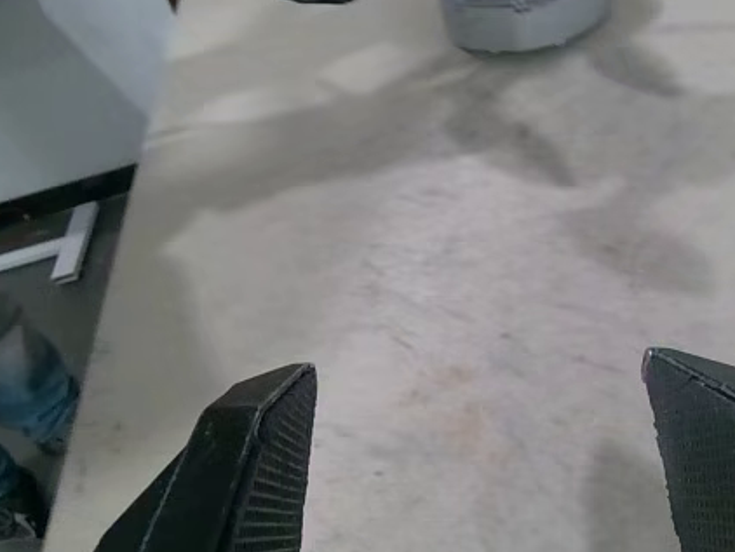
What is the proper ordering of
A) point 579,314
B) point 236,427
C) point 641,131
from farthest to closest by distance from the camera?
1. point 641,131
2. point 579,314
3. point 236,427

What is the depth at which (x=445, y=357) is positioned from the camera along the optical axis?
21.4 centimetres

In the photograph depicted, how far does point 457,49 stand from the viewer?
346mm

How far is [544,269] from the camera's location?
0.229m

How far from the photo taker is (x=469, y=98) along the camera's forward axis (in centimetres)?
31.2

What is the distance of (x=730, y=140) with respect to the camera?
0.810 ft

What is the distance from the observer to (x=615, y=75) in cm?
29.3

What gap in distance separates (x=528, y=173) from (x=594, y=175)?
0.025 meters

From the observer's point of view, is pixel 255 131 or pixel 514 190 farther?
pixel 255 131

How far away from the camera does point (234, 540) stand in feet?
0.210

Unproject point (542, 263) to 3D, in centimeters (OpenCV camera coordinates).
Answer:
(6.0, -0.4, 23.1)

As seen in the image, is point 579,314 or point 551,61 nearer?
point 579,314

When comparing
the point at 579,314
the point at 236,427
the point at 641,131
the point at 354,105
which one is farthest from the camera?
the point at 354,105

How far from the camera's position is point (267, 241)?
28.2 centimetres

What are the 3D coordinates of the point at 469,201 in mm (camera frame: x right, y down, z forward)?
(39, -28, 263)

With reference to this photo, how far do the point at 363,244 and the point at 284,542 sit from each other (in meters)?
0.191

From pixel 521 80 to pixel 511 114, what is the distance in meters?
0.025

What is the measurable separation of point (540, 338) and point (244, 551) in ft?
0.515

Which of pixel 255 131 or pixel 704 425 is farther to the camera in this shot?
pixel 255 131

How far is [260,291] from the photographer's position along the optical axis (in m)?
0.262

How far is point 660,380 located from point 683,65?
0.771 feet

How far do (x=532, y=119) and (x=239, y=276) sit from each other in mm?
136

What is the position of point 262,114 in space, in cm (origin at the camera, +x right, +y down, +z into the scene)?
(-5.2, -8.1, 35.5)
